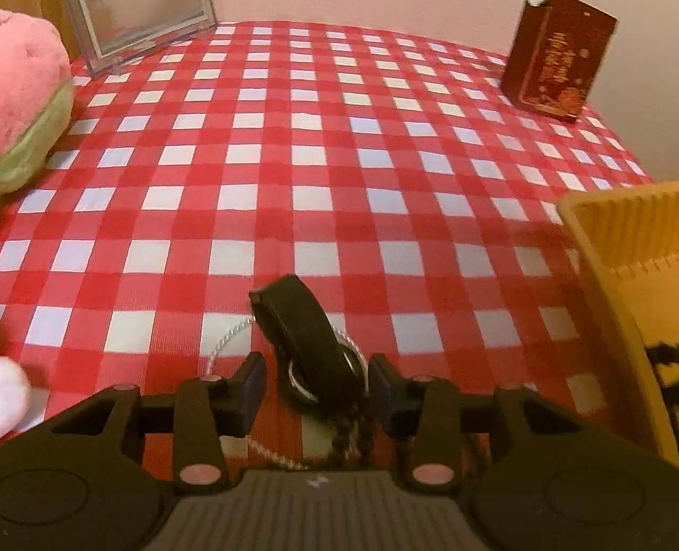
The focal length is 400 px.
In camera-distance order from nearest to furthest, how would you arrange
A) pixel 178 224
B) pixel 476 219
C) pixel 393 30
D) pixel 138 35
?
1. pixel 178 224
2. pixel 476 219
3. pixel 138 35
4. pixel 393 30

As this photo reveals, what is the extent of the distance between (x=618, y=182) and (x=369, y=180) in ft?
1.048

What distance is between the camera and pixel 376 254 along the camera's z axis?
10.01 inches

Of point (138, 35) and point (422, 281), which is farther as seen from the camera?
point (138, 35)

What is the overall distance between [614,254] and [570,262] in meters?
0.041

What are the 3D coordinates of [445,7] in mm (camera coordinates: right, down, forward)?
(180, -434, 524)

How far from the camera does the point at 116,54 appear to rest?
0.369m

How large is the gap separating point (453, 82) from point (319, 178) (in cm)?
28.9

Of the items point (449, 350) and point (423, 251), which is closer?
point (449, 350)

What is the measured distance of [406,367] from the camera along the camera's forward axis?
0.208 metres

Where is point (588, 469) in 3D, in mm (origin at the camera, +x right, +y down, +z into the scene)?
(46, 35, 55)

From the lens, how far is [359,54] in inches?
18.44

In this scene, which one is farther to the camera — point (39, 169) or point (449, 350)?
point (39, 169)

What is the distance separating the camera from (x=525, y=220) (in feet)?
0.984

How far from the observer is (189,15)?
42.9 cm

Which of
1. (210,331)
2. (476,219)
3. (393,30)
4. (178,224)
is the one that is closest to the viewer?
(210,331)

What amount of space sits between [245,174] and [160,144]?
8.8cm

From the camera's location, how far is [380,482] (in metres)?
0.060

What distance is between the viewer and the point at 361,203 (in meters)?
0.283

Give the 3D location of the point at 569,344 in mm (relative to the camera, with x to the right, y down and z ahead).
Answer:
(153, 46, 230)

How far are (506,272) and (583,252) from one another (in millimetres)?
60

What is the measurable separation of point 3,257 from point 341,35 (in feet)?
1.710

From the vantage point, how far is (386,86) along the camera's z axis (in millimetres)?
415
